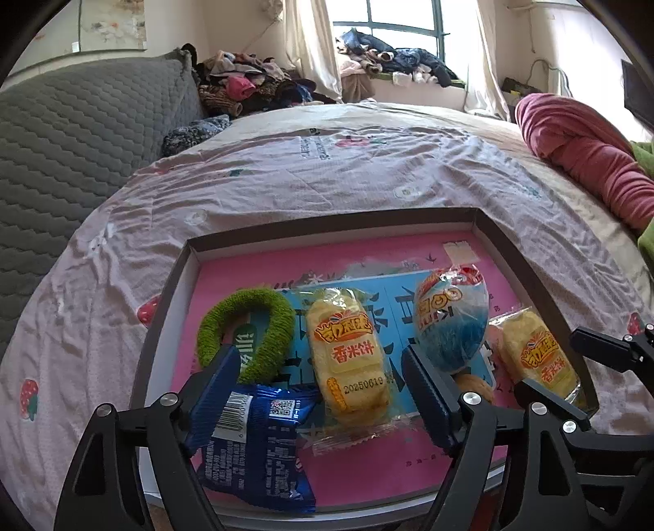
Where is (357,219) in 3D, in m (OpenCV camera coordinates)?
(0.032, -0.057, 0.230)

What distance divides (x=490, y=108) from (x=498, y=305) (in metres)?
2.68

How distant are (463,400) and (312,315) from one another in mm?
105

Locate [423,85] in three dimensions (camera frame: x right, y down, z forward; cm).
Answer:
(100.8, -195.5, 182.4)

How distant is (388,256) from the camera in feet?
0.73

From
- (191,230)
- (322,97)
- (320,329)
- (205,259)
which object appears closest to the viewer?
(320,329)

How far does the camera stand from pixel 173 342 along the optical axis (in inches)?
6.77

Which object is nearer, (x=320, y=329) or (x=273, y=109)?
(x=320, y=329)

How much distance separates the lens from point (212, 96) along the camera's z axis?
1088 millimetres

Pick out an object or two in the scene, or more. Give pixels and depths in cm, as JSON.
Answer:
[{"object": "shallow box", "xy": [334, 222], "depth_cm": 23.1}, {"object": "rice cake packet", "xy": [347, 360], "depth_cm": 13.0}]

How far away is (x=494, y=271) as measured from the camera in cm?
19.7

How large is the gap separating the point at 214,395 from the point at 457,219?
257 millimetres

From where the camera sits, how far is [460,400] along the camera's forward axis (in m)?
0.07

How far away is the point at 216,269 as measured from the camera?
0.23 metres

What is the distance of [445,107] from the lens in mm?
1971

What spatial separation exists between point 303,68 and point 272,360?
2.33m

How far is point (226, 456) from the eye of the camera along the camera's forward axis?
9.9 cm
